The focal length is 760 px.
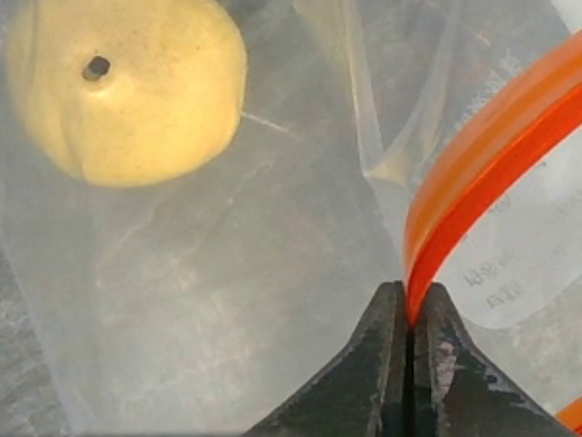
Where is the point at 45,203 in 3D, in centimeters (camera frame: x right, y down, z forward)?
(-9.7, -0.6, 32.3)

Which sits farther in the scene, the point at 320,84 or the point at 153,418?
the point at 153,418

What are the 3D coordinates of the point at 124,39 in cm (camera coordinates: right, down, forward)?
(-6.0, -6.6, 28.9)

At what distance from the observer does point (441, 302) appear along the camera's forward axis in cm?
12.8

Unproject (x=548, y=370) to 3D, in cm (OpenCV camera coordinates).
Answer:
(11.6, 6.9, 32.9)

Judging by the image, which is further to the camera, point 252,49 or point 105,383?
point 105,383

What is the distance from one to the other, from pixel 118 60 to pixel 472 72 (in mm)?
138

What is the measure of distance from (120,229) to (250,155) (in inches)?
2.38

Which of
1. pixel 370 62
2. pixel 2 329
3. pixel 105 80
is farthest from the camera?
pixel 2 329

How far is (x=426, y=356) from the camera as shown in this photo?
0.104 m

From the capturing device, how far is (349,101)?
1.031 ft

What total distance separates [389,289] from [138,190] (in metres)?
0.200

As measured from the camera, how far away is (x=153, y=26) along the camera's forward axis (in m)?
0.290

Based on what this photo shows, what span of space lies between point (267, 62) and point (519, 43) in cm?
10.4

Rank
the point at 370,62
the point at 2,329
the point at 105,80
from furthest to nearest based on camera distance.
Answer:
1. the point at 2,329
2. the point at 370,62
3. the point at 105,80

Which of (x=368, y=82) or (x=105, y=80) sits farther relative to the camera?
(x=368, y=82)

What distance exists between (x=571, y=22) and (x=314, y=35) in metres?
0.107

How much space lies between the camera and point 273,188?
1.051ft

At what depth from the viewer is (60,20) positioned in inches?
11.74

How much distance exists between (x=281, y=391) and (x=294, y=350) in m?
0.019

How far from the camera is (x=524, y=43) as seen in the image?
302 mm

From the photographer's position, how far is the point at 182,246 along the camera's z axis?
12.79 inches

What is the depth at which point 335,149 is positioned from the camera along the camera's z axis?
31.7 centimetres
